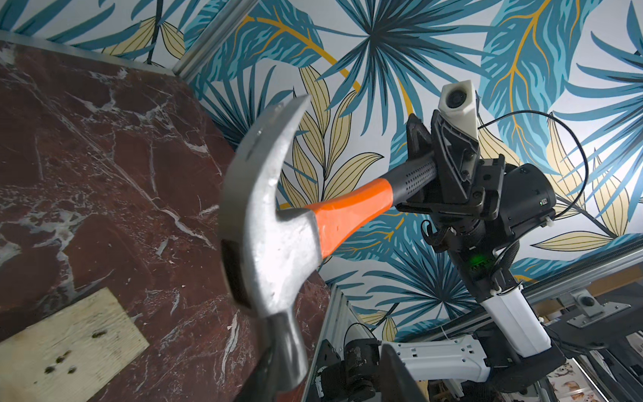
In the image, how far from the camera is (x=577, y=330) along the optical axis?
58.5cm

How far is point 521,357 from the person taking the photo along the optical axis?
1.369 ft

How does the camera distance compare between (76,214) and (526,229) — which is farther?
(76,214)

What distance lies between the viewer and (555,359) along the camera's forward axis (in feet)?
1.284

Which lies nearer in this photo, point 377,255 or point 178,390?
point 178,390

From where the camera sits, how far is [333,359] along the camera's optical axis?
23.70 inches

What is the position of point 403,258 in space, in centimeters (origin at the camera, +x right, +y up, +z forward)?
(24.6, -16.0, 75.3)

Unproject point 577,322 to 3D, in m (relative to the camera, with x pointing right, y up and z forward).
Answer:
(0.630, -0.279, 0.604)

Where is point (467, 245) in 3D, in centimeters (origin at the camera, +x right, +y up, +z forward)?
(17.9, -5.2, 30.9)

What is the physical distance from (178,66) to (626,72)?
1045 mm

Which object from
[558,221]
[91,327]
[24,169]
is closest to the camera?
[91,327]

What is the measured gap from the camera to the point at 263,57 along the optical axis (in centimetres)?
69.3

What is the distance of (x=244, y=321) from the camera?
0.465 meters

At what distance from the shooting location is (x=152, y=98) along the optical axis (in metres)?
0.570

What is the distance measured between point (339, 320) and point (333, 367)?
214mm

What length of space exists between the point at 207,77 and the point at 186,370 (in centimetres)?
68.1

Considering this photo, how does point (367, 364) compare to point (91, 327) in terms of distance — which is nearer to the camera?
point (91, 327)

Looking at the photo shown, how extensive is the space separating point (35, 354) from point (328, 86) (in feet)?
2.155

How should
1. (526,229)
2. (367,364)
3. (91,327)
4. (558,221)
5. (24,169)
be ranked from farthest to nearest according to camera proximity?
(558,221), (367,364), (24,169), (526,229), (91,327)

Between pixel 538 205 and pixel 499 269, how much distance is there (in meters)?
0.084

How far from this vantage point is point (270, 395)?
0.245 feet

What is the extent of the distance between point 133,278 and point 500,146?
76.9 cm

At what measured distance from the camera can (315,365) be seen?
551 mm
